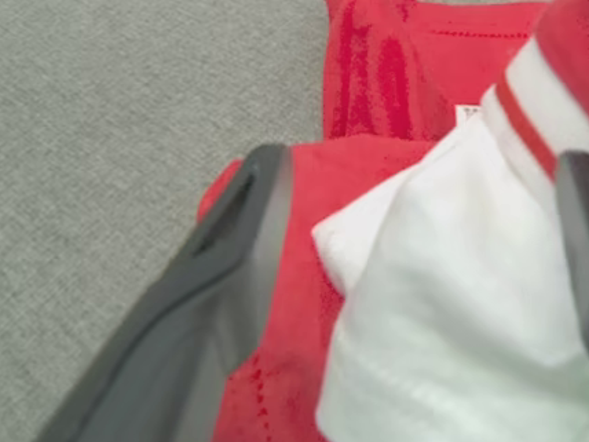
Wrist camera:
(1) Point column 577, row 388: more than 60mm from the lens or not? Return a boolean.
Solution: True
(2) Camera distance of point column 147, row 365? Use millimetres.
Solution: 77mm.
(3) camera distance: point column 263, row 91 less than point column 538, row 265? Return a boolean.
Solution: False
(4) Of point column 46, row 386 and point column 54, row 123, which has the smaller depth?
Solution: Point column 46, row 386.
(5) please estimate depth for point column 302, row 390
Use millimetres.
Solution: 135mm.
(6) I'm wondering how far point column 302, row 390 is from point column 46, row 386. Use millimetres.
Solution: 69mm.
